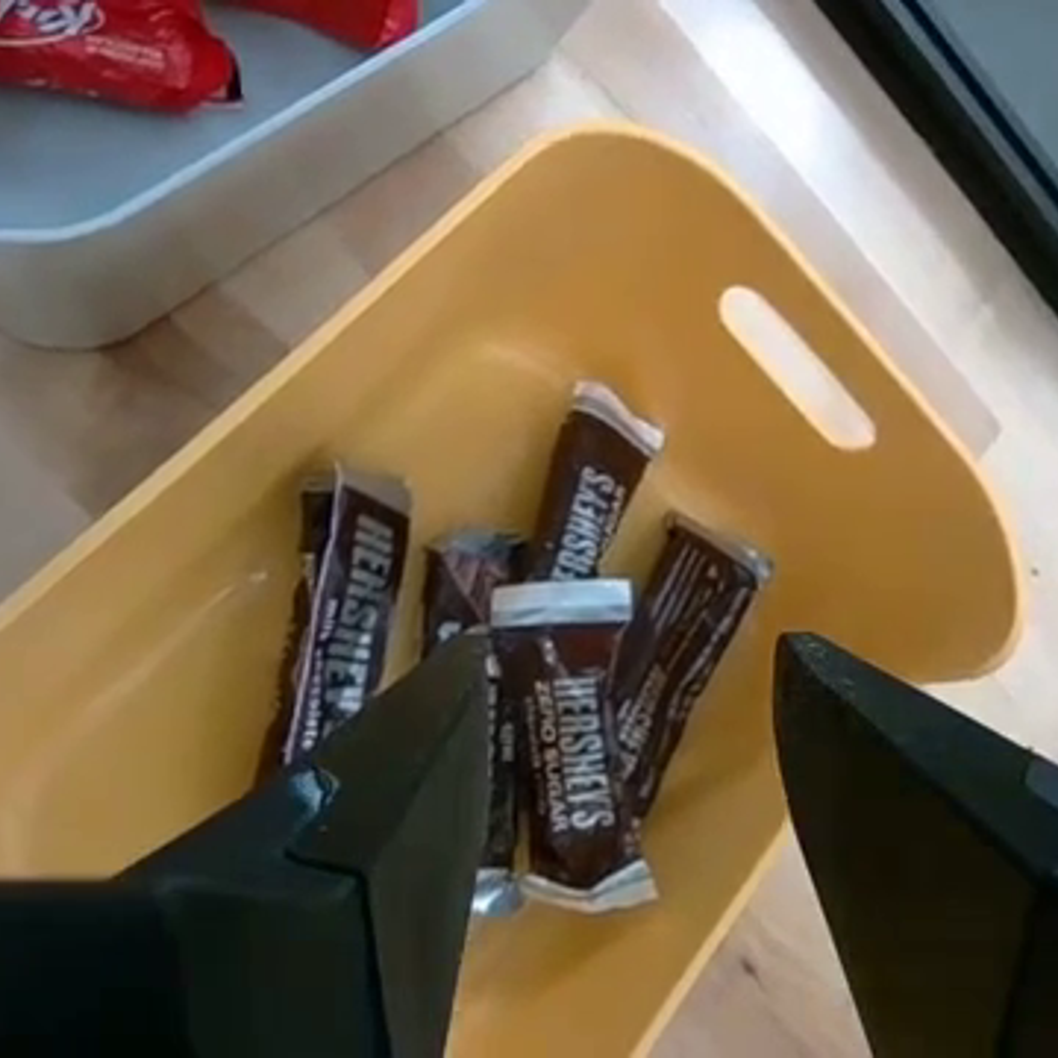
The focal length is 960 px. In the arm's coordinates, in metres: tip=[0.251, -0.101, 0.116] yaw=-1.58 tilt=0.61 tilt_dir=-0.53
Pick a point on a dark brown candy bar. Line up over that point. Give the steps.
Dark brown candy bar: pixel (606, 451)
Going straight down, the gripper lands at: (433, 682)
Error right in the picture ~ 0.040 m
Error up in the picture ~ 0.057 m
Picture right, in the arm's axes = (cos(yaw), sin(yaw)) = (cos(-1.58), sin(-1.58)) = (-0.009, -1.000)
Picture up, in the arm's axes = (-sin(yaw), cos(yaw)) = (1.000, -0.009)
Move = error right * picture right + error up * picture up = 0.040 * (-0.009, -1.000) + 0.057 * (1.000, -0.009) = (0.057, -0.041) m
Goal = tip + move = (0.251, -0.101) + (0.057, -0.041) = (0.308, -0.142) m
Distance to move = sqrt(0.057**2 + (-0.041)**2) = 0.070 m
Lined up to begin with (within 0.02 m)? 0.070 >= 0.02, so no
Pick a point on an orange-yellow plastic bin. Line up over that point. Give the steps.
Orange-yellow plastic bin: pixel (63, 745)
Going straight down, the gripper lands at: (433, 682)
Error right in the picture ~ -0.079 m
Error up in the picture ~ -0.013 m
Picture right, in the arm's axes = (cos(yaw), sin(yaw)) = (cos(-1.58), sin(-1.58)) = (-0.009, -1.000)
Picture up, in the arm's axes = (-sin(yaw), cos(yaw)) = (1.000, -0.009)
Move = error right * picture right + error up * picture up = -0.079 * (-0.009, -1.000) + (-0.013) * (1.000, -0.009) = (-0.012, 0.079) m
Goal = tip + move = (0.251, -0.101) + (-0.012, 0.079) = (0.239, -0.022) m
Distance to move = sqrt((-0.012)**2 + 0.079**2) = 0.080 m
Lined up to begin with (within 0.02 m)? 0.080 >= 0.02, so no
